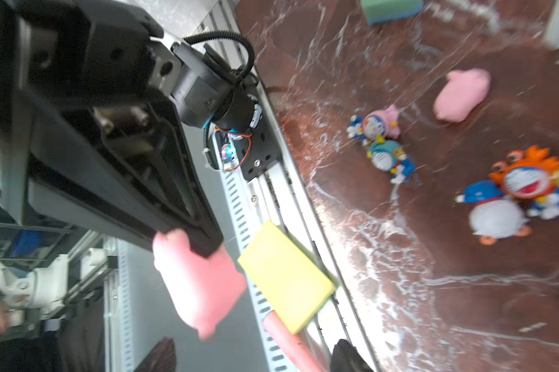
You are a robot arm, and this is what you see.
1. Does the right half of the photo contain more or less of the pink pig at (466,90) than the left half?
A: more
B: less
A
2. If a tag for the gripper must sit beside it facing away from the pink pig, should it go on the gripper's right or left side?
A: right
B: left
B
